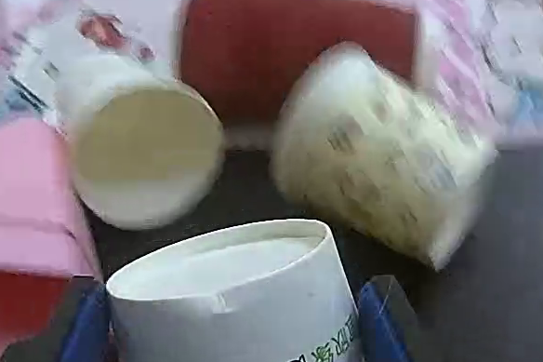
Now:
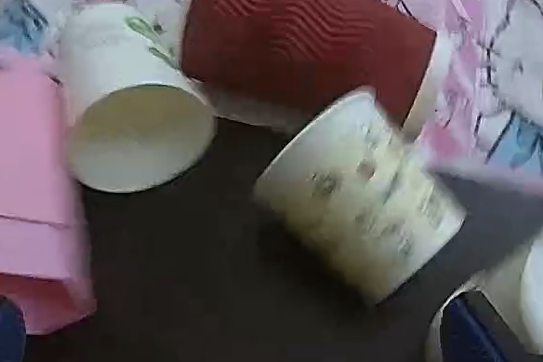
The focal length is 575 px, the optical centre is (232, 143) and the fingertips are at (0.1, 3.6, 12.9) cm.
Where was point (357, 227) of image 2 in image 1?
[390, 175]
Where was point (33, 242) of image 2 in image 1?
[37, 244]
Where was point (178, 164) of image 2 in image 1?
[190, 195]
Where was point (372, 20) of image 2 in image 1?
[356, 14]
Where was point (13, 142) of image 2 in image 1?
[14, 163]
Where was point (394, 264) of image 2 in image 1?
[442, 207]
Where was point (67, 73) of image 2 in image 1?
[67, 111]
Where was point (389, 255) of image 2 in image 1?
[432, 197]
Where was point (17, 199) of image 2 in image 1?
[18, 204]
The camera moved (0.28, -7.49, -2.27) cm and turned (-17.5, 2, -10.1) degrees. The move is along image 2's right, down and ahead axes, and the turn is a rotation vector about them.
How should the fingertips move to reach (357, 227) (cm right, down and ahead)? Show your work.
Match in image 1: (390, 175)
Lens distortion: small
With the camera's turn undone = (390, 175) rotated by (17.5, -2, 10.1) degrees = (379, 24)
Shift in y = 24 - 227 = -203 px
Pixels from centre = 24 - 143 = -119 px
Depth = (focal length · move down - pixels from centre · move ahead) / shift = (575 · (-7.49) - (-119) · (-2.27)) / (-203) = (-4306.75 - 270.13) / (-203) = -4576.88 / (-203) = 22.5 cm
Right of the camera = (x - centre x) · depth / focal length = (357 - 232) · 22.5 / 575 = 4.9 cm
Down from the camera = (y - centre y) · depth / focal length = (227 - 143) · 22.5 / 575 = 3.3 cm
Offset = (right, down, depth) - fingertips = (4.9, 3.3, 22.5) - (0.1, 3.6, 12.9) = (4.8, -0.3, 9.6) cm
Between the fingers? no
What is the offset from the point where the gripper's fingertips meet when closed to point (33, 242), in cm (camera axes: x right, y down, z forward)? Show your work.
Match in image 1: (37, 244)
Lens distortion: significant, but it mostly cancels in the depth
With the camera's turn undone = (37, 244) rotated by (17.5, -2, 10.1) degrees = (14, 30)
Shift in y = 30 - 242 = -212 px
Pixels from centre = 30 - 143 = -113 px
Depth = (focal length · move down - pixels from centre · move ahead) / shift = (575 · (-7.49) - (-113) · (-2.27)) / (-212) = (-4306.75 - 256.51) / (-212) = -4563.26 / (-212) = 21.5 cm
Right of the camera ≈ -7.9 cm
Down from the camera ≈ 3.9 cm
Offset = (right, down, depth) - fingertips = (-7.9, 3.9, 21.5) - (0.1, 3.6, 12.9) = (-8.0, 0.3, 8.6) cm
Between the fingers? no
